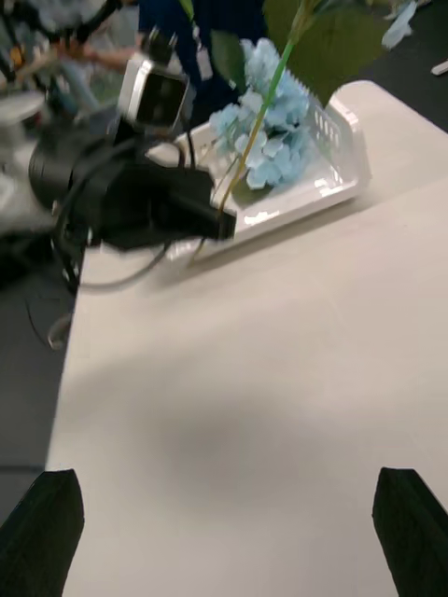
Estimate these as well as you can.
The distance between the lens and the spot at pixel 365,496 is 33.8 cm.
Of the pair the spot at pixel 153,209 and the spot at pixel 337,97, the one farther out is the spot at pixel 337,97.
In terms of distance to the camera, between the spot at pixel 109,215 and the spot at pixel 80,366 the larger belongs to the spot at pixel 80,366.
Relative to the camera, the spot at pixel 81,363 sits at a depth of 57.8 cm.
